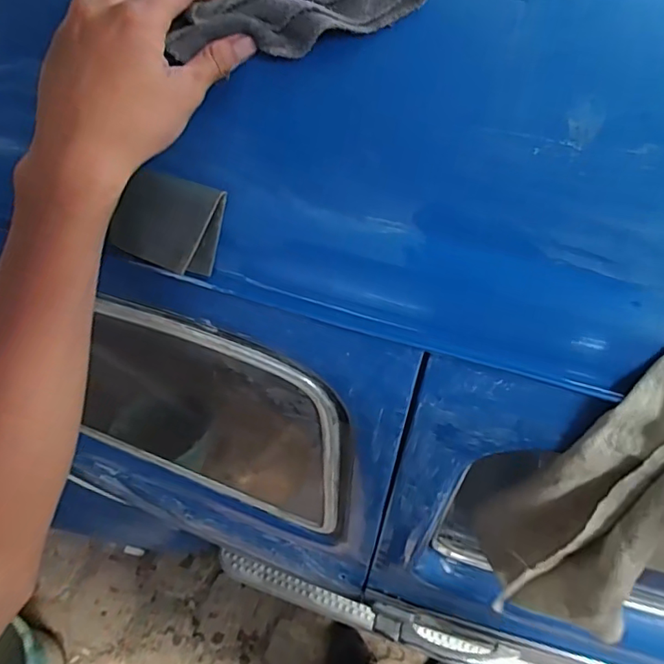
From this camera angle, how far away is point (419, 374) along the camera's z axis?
317 millimetres

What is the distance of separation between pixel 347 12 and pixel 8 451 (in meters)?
0.320

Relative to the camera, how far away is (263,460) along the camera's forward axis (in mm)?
1680

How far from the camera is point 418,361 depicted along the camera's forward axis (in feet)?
1.013

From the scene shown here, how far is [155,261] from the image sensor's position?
328mm

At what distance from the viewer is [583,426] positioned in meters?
0.295

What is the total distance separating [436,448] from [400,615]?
0.416 metres

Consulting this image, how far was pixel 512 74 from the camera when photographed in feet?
0.914

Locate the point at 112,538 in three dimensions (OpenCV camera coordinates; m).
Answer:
(-0.583, 0.544, 1.488)

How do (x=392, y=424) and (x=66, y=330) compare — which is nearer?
(x=66, y=330)

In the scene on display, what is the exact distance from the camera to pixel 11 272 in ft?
0.912

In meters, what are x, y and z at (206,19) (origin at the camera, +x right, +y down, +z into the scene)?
(-0.078, -0.195, 0.300)

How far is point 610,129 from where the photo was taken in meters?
0.262

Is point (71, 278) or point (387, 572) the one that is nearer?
point (71, 278)

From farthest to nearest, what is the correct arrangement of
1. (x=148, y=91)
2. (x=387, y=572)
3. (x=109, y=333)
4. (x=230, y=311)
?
(x=109, y=333) > (x=387, y=572) > (x=230, y=311) > (x=148, y=91)

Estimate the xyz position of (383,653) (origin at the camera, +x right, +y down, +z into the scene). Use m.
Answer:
(0.134, 0.780, 1.329)

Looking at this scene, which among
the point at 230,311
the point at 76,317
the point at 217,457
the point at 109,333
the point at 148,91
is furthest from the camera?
the point at 217,457

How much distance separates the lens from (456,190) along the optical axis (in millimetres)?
282

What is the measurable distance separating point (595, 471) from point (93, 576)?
1.514 metres

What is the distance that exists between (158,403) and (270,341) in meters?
1.241

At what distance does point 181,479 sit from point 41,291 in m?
0.468

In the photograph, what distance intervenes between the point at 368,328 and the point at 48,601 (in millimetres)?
1540

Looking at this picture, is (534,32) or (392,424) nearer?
(534,32)
